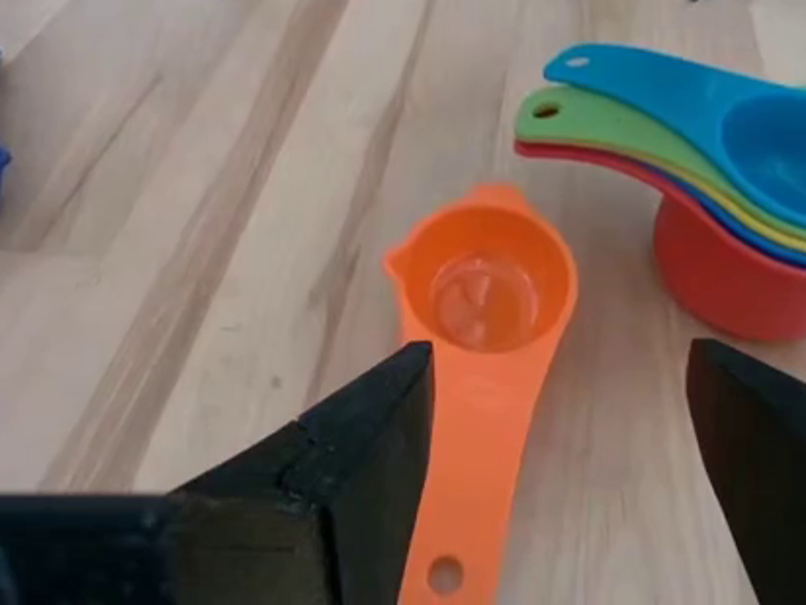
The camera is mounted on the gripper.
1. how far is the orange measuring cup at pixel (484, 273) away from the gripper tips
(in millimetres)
approximately 127 millimetres
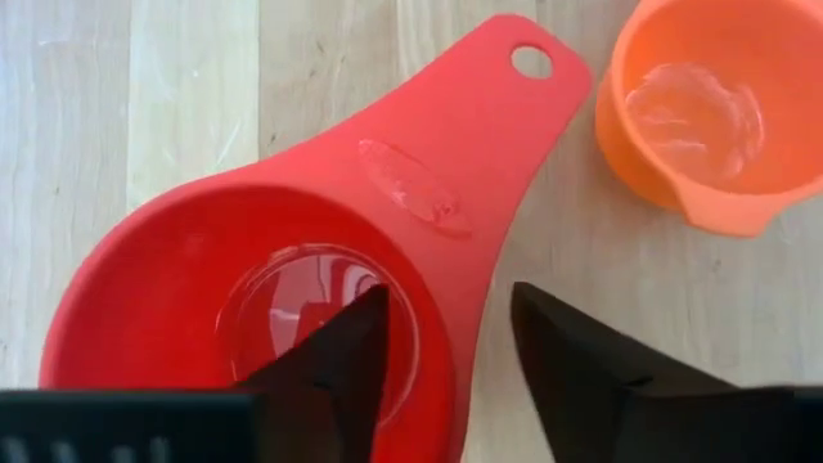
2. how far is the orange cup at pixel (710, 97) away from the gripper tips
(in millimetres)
approximately 99 millimetres
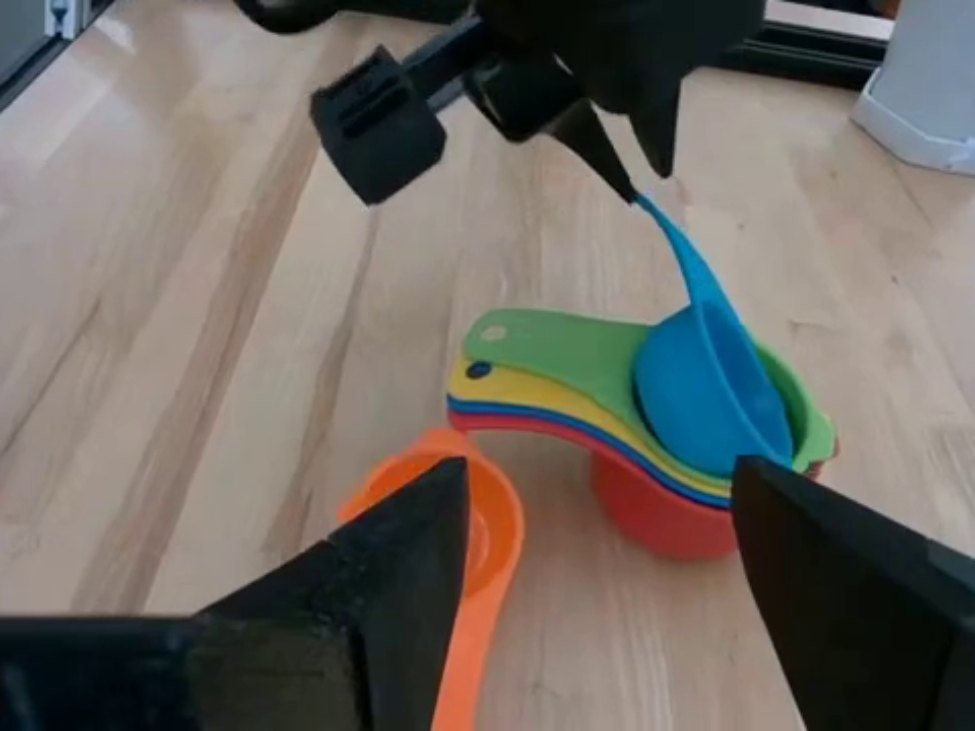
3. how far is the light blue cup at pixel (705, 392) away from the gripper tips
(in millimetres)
approximately 121 millimetres
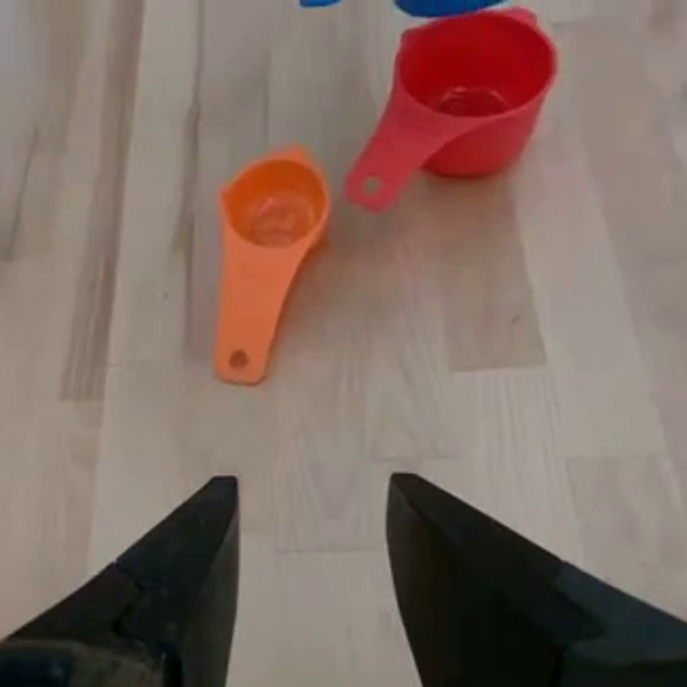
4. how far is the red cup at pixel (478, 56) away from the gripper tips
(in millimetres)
approximately 379 millimetres
